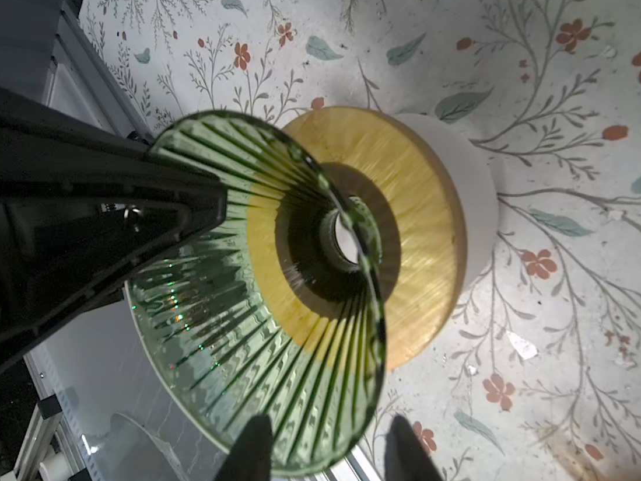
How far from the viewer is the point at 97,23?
0.412 metres

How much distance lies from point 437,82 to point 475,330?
135 mm

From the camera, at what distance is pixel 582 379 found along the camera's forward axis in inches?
7.86

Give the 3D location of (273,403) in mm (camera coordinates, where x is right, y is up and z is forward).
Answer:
(-15, -50, 134)

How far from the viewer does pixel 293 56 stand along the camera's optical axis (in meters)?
0.270

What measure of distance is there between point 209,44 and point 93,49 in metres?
0.200

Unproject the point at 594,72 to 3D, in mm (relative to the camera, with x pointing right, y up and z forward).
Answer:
(125, 72, 172)

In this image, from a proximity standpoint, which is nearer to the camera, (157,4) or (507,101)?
(507,101)

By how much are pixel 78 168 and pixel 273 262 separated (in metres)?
0.080

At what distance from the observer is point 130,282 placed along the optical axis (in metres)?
0.143

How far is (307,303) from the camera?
160 mm

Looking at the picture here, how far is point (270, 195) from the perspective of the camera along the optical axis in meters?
0.148

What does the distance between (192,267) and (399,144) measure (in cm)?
8.9

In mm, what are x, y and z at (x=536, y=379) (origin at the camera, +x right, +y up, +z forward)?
(116, -69, 213)

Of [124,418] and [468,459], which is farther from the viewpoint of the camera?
[124,418]

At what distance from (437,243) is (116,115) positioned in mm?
411

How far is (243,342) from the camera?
15.4 centimetres

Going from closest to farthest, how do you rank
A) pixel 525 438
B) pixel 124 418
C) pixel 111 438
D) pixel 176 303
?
pixel 176 303 < pixel 525 438 < pixel 124 418 < pixel 111 438

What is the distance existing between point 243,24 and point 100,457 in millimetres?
594

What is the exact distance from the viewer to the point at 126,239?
0.415 feet

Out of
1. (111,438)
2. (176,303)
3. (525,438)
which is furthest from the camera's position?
(111,438)

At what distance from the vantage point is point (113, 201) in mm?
108

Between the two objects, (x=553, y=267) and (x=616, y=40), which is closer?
(x=616, y=40)
